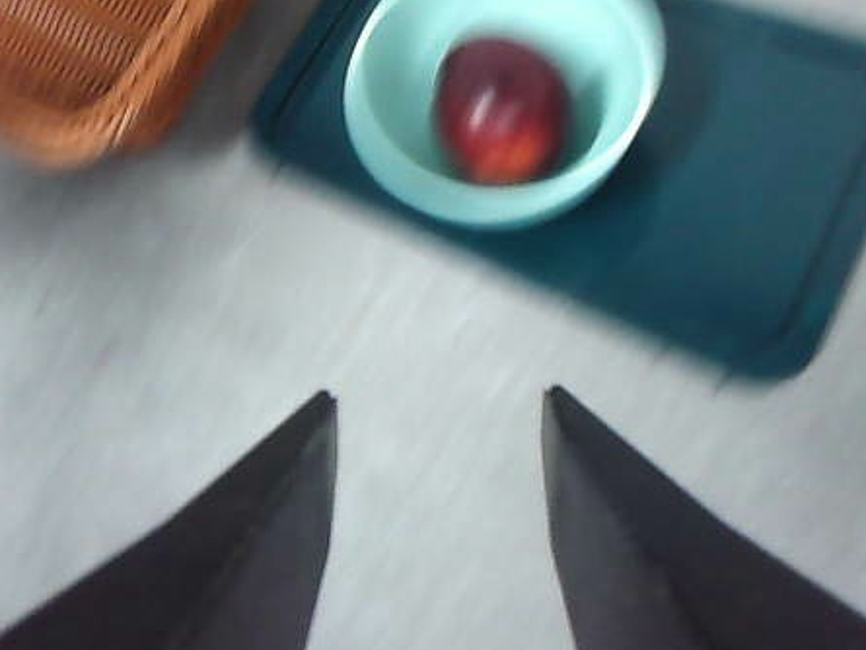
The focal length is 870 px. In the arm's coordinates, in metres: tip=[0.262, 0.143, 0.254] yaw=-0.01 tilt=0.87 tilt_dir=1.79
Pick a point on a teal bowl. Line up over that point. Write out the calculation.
Teal bowl: at (384, 115)
Going straight down, the gripper lands at: (590, 563)
Gap right in the image: about -0.067 m
Gap up in the image: about 0.164 m
Image right, in the arm's axes = (cos(yaw), sin(yaw)) = (cos(-0.01), sin(-0.01)) = (1.000, -0.010)
Image up, in the arm's axes = (-sin(yaw), cos(yaw)) = (0.010, 1.000)
Move = gap right * image right + gap up * image up = -0.067 * (1.000, -0.010) + 0.164 * (0.010, 1.000) = (-0.065, 0.165) m
New position = tip + move = (0.262, 0.143) + (-0.065, 0.165) = (0.197, 0.308) m
Distance to move = sqrt((-0.065)^2 + 0.165^2) = 0.177 m
Lined up before moving (within 0.02 m)? 0.177 >= 0.02, so no
